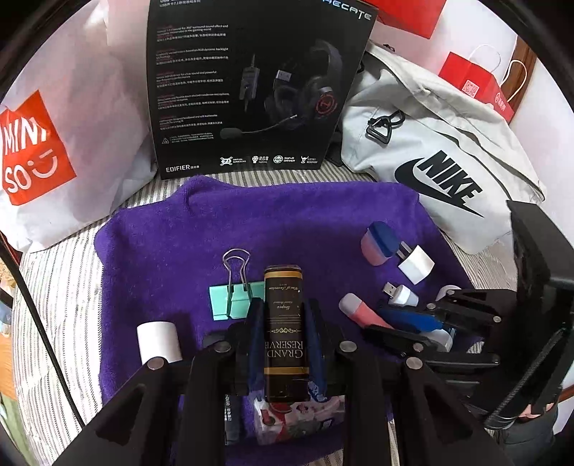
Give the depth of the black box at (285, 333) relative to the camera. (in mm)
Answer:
Roughly 107 mm from the viewpoint.
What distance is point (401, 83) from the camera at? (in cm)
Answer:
Around 15.8 cm.
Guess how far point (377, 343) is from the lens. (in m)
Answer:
The depth is 0.145 m.
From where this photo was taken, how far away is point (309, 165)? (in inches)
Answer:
It's roughly 10.8 in from the lens.
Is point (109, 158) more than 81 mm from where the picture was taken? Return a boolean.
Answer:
True
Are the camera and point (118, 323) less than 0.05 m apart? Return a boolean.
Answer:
False
